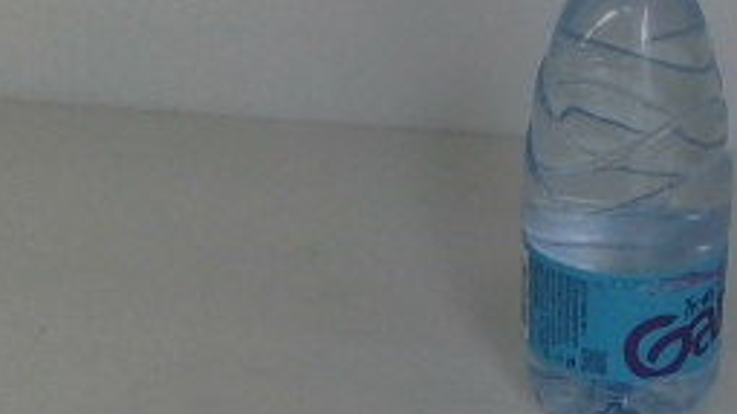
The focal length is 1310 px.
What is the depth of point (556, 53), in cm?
38.1
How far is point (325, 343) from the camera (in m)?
0.473
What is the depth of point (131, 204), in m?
0.570
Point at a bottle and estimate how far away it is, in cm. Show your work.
Location: (628, 195)
Edges: (527, 159), (729, 159)
Apparent size = 729 - 527 = 202 px
Physical size: about 6.1 cm
Depth = focal length * physical size / apparent size = 1310 * 6.1 / 202 = 39.6 cm
